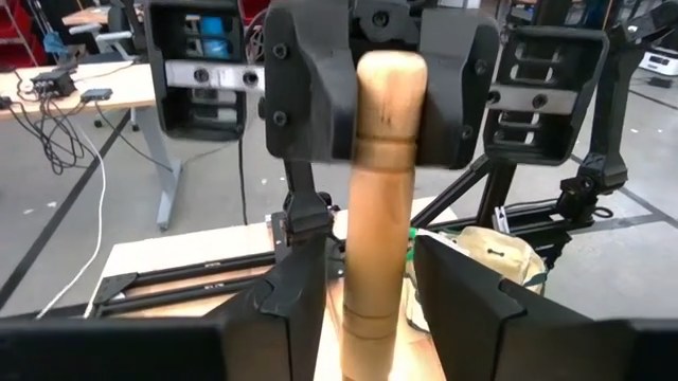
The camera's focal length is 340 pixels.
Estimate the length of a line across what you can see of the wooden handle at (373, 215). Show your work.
Real span ≈ 1.6 cm
Edge pixels: (348, 214), (408, 218)
Span in pixels = √((408 - 348)² + (218 - 214)²) = 60 px
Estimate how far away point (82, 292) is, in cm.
167.2
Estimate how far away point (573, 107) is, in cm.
14.5
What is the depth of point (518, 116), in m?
0.159
